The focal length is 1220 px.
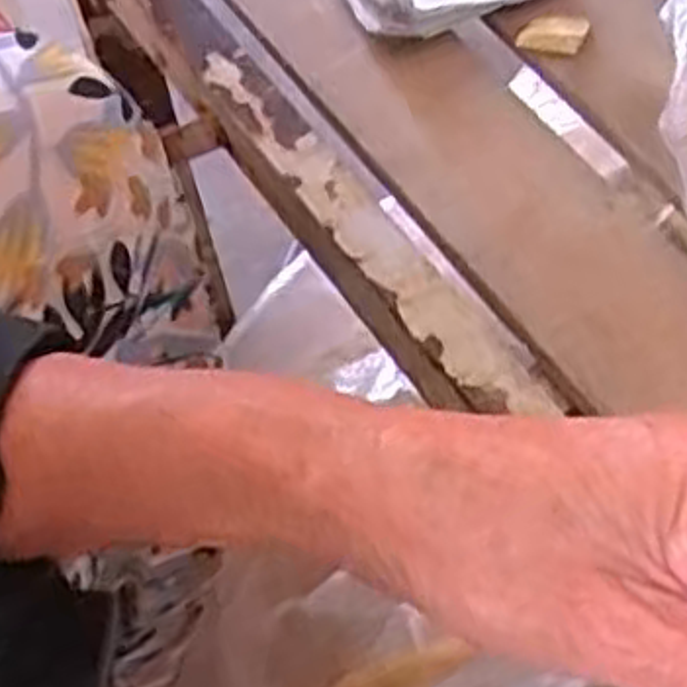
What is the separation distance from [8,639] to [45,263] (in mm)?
96

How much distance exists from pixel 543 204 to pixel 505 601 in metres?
0.187

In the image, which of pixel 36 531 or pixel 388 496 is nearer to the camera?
pixel 388 496

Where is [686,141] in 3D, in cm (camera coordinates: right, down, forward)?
(10.8, -6.3, 37.8)

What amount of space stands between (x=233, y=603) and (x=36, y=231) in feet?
0.907

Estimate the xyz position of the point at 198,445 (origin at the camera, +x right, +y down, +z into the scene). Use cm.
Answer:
(-2.9, 2.0, 25.0)

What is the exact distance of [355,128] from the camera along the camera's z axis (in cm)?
42.2

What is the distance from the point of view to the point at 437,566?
23.9 cm

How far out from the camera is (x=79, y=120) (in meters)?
0.330

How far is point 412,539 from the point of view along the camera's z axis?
24.0cm

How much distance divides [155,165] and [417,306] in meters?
0.092

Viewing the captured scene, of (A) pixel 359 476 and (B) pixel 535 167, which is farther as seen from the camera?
(B) pixel 535 167

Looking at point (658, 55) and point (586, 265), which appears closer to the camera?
point (586, 265)

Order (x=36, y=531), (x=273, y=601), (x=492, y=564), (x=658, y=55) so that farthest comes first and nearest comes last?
(x=273, y=601) → (x=658, y=55) → (x=36, y=531) → (x=492, y=564)

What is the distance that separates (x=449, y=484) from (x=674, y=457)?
0.044m

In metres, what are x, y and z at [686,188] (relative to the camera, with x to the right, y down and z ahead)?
(0.109, -0.049, 0.381)

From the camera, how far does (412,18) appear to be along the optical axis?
1.406ft

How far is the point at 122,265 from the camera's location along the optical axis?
0.338m

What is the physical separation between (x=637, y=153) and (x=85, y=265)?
0.626 feet

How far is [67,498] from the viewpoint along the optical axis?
25.9 centimetres

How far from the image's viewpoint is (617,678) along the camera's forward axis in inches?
9.22

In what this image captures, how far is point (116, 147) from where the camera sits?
33.5 cm

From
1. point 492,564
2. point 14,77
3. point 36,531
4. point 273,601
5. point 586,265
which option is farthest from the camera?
point 273,601
